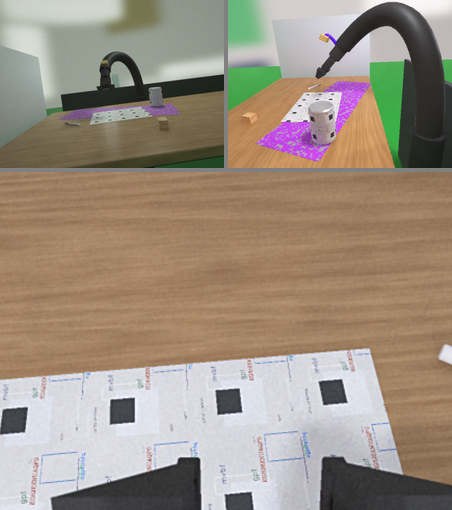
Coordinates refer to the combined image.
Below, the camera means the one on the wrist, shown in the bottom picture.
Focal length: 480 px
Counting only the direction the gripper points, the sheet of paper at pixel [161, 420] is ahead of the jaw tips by 13.2 cm.
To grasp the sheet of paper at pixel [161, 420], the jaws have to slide left.
